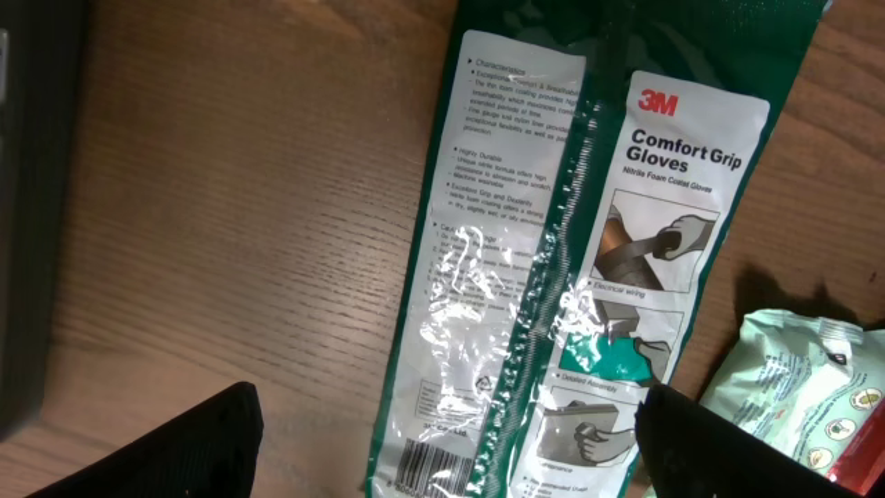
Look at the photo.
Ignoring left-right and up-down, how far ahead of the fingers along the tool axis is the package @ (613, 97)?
Looks like 0.116 m.
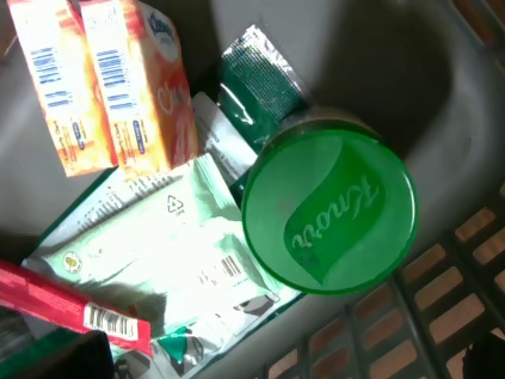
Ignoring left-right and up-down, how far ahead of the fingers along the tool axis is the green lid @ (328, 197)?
Looks like 0.060 m.
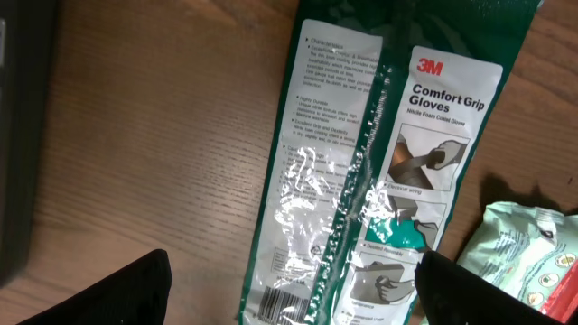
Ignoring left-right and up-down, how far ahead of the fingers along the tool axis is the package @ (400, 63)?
Looks like 0.116 m.
